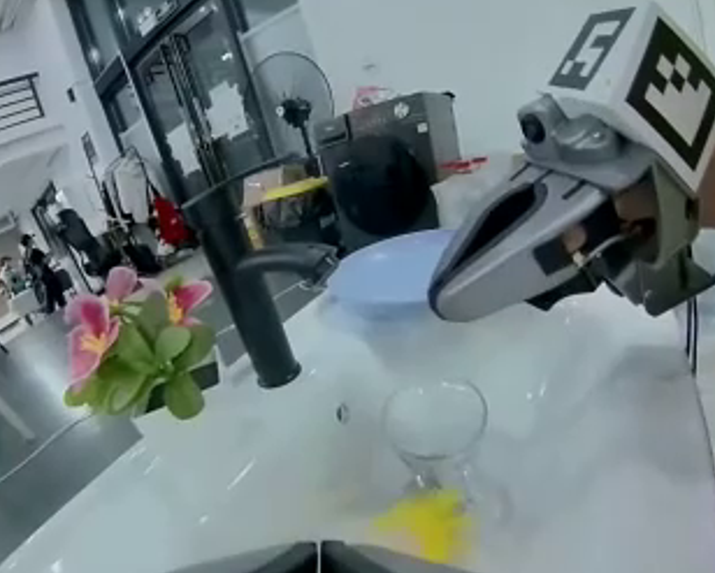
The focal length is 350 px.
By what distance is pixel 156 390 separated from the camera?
180mm

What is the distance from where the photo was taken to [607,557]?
126 millimetres

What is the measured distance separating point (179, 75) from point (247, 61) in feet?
3.094

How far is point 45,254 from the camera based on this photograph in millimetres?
3578

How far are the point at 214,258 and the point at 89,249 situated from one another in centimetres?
435.0

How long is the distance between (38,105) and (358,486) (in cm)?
630.8

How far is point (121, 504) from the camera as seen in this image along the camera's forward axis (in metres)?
0.190

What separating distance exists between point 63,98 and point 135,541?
579.6 cm

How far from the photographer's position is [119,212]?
3.766m

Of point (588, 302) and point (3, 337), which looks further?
point (3, 337)

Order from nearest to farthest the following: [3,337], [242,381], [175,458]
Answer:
[175,458] < [242,381] < [3,337]

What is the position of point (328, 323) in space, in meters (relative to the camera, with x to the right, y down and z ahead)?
(-0.033, 0.042, 0.403)

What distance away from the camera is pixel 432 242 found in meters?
0.530

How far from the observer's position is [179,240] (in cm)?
402.3

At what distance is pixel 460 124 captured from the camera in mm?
2142

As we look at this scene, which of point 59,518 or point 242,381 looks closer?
point 59,518

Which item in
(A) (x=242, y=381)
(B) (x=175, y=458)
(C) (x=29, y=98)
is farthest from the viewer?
(C) (x=29, y=98)

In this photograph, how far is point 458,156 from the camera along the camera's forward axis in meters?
1.914

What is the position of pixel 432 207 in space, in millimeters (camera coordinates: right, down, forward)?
(370, -392, 1760)

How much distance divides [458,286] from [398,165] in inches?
68.03

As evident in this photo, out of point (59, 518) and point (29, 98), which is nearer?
point (59, 518)

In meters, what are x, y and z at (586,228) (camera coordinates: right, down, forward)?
(0.101, -0.029, 0.148)

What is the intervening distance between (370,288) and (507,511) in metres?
0.317
